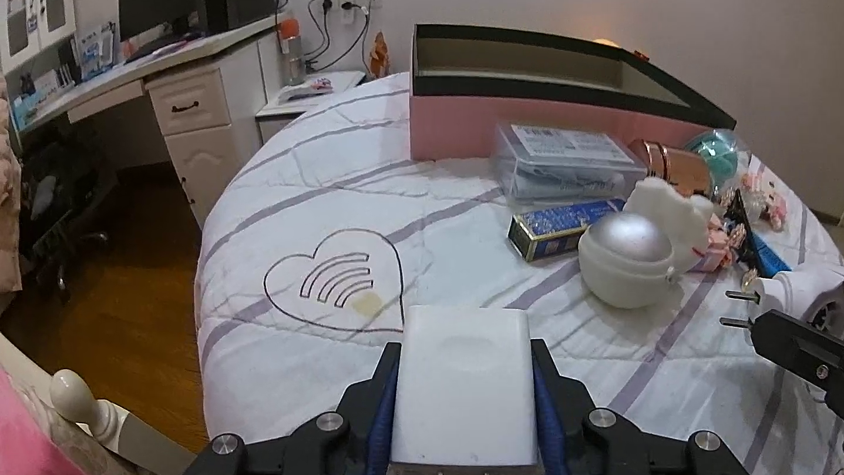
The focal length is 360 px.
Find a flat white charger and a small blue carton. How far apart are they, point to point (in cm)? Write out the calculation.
Flat white charger: pixel (464, 395), depth: about 9.2 cm
Small blue carton: pixel (558, 227), depth: about 17.4 cm
Difference in the image plane: about 7.0 cm
Depth difference = 17.4 - 9.2 = 8.2 cm
Total distance = sqrt(difference in the image plane^2 + depth difference^2) = sqrt(7.0^2 + 8.2^2) = 10.8 cm
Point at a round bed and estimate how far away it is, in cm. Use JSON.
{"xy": [365, 201], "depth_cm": 19.7}
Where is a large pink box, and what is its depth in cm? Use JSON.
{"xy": [455, 128], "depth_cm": 22.5}
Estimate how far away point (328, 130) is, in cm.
26.1
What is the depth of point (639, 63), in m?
0.36
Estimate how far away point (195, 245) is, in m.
1.13
